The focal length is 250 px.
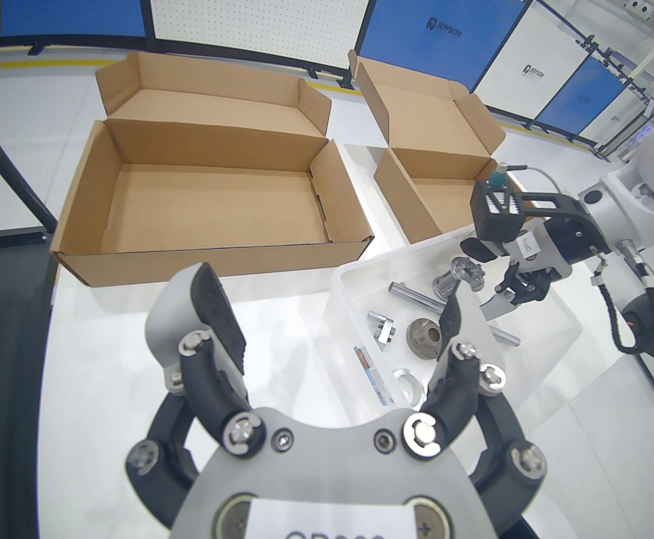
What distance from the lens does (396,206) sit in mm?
442

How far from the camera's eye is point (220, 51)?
1.514m

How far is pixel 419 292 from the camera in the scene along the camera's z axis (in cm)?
37.8

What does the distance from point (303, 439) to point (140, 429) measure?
0.238 m

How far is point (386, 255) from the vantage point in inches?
11.04

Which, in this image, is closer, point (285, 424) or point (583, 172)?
point (285, 424)

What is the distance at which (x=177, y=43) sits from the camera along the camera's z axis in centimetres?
140.6

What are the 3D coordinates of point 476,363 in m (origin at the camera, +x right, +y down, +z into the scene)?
(0.050, 0.030, 0.077)

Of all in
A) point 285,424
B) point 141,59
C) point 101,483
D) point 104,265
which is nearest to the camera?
point 285,424

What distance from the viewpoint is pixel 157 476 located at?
6.0cm

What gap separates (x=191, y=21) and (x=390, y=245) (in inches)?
76.36

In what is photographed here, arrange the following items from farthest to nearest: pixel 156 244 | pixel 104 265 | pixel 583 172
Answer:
pixel 583 172 > pixel 156 244 > pixel 104 265

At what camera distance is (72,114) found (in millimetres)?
1015

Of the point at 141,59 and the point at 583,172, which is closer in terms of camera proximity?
the point at 141,59

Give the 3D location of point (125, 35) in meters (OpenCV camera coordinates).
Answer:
(-1.153, -1.386, 1.278)

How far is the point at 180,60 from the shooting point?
0.415 m

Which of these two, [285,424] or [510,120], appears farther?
[510,120]

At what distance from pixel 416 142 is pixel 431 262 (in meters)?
0.289

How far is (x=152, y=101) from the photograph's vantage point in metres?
0.390

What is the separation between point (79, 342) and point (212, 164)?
303 millimetres

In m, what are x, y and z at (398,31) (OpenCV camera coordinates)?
(0.569, -1.776, 1.696)

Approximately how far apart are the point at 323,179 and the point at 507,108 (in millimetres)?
3165

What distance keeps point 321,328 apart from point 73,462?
259mm
